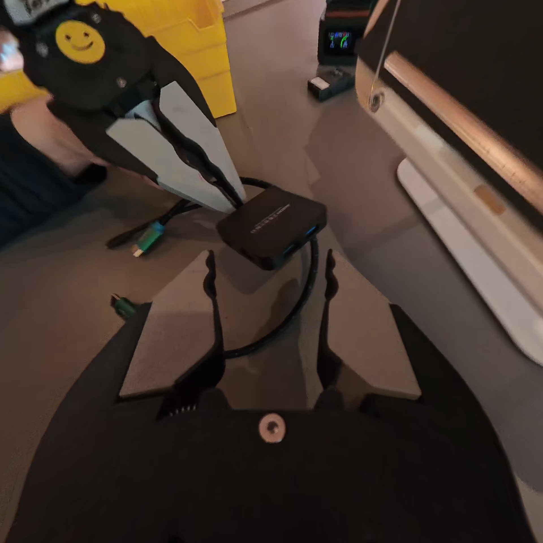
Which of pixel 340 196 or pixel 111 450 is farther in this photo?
pixel 340 196

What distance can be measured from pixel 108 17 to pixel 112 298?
208mm

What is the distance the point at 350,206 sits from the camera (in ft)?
0.78

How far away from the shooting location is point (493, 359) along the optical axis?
0.17 m

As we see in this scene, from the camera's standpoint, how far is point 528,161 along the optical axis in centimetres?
11.0

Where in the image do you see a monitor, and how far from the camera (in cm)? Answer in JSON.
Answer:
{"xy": [470, 88], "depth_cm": 12.6}

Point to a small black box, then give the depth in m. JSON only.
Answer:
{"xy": [329, 85], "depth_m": 0.308}

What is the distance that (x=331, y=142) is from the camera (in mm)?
279

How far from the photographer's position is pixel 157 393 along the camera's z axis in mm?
60

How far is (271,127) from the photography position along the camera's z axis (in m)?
0.30

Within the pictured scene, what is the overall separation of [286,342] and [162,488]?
0.15m

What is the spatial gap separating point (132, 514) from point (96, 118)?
0.20 meters

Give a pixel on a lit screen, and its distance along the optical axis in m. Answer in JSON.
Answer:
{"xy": [339, 41], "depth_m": 0.317}

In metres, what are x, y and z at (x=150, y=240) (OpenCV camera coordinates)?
(-0.123, -0.031, 0.230)

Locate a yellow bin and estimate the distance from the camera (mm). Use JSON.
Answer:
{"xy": [199, 44], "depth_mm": 245}

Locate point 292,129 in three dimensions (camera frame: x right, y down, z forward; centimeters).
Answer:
(2.7, -18.6, 29.7)

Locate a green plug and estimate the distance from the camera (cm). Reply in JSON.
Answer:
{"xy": [123, 306], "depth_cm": 20.8}

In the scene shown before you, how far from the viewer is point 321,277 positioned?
20.9 cm

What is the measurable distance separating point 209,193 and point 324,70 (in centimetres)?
32.3

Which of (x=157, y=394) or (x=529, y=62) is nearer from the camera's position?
(x=157, y=394)

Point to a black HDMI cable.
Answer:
(308, 288)

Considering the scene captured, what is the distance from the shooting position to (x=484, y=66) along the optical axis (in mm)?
121

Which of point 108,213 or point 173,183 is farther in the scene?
point 108,213
